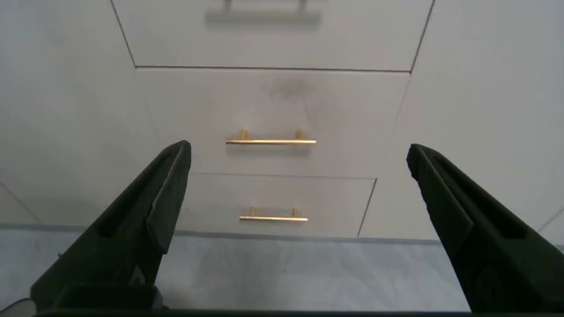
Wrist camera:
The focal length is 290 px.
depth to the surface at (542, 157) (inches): 19.7
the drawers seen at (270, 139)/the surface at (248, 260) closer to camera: drawers seen at (270, 139)
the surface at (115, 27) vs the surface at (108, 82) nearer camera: surface at (115, 27)
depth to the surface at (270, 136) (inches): 19.3
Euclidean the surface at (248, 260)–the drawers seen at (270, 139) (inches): 17.4
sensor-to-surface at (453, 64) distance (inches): 15.4
